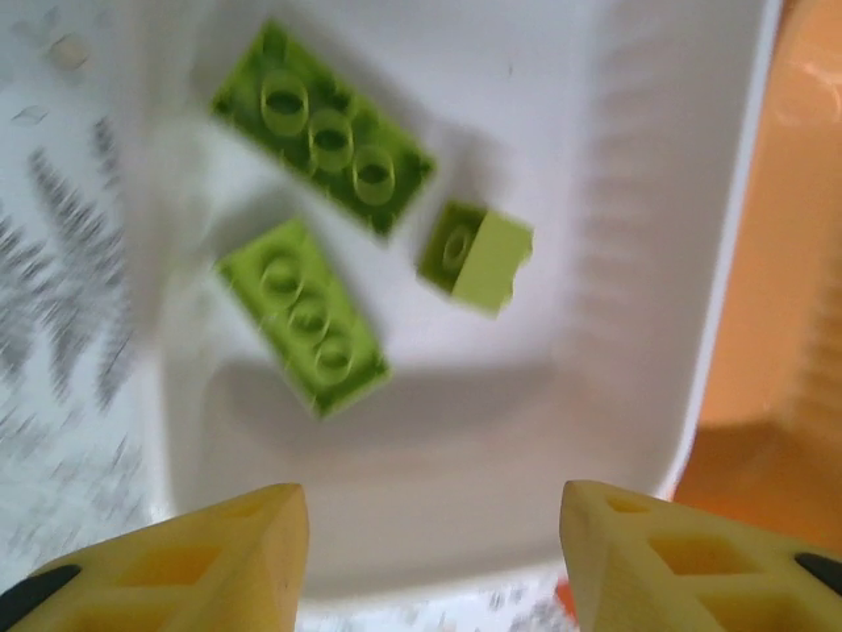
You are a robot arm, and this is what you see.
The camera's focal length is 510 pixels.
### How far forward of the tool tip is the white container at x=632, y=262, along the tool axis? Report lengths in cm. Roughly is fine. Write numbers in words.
Ten centimetres.

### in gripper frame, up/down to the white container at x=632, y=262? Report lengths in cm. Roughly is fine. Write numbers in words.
One centimetre up.

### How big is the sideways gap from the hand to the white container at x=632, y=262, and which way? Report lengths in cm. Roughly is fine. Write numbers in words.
Seven centimetres to the right.

